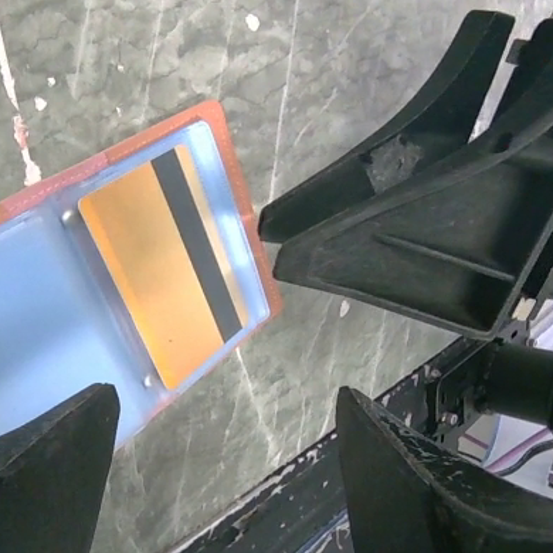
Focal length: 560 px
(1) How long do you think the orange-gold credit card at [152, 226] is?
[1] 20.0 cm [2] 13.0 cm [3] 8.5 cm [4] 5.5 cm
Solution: [3] 8.5 cm
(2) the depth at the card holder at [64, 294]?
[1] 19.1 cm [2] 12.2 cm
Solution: [1] 19.1 cm
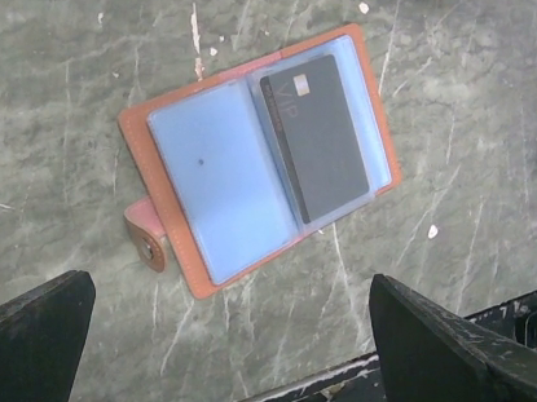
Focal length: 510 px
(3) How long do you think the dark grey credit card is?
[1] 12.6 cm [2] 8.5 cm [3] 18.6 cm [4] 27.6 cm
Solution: [2] 8.5 cm
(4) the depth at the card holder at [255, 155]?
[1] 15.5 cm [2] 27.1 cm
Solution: [2] 27.1 cm
